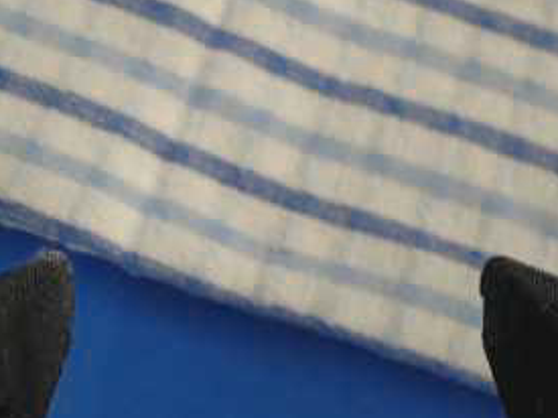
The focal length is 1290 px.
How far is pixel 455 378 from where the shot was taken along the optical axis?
10.22 inches

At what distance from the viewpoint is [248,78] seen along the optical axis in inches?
10.80

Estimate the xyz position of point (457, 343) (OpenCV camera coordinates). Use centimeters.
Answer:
(3.6, 2.7, 25.9)

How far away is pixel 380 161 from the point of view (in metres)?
0.27

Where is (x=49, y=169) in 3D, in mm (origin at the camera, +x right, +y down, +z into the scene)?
(-47, -8, 264)

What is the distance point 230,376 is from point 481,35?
0.300 ft

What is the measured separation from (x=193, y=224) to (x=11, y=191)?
0.124 ft

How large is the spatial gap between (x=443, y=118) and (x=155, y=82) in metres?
0.06

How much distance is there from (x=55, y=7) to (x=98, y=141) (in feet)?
0.10

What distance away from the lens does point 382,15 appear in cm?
27.9

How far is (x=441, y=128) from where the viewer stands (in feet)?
0.89

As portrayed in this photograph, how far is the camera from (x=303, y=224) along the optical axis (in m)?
0.26

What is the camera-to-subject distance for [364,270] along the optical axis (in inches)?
10.27

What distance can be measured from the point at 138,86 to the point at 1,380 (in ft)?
0.47

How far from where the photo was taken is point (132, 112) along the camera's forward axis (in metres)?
0.27

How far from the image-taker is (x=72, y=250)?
10.35 inches

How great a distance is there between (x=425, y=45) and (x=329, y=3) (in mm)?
23

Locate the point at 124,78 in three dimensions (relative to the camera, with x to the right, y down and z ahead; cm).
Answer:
(-3.3, -2.8, 27.2)
